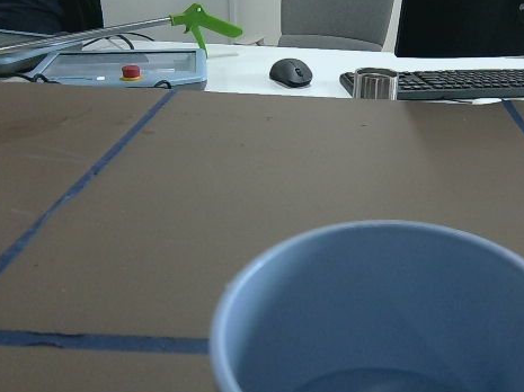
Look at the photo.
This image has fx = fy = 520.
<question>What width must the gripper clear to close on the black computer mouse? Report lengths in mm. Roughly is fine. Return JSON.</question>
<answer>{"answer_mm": 85}</answer>
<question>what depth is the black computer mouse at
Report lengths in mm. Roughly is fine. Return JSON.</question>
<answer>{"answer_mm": 1008}</answer>
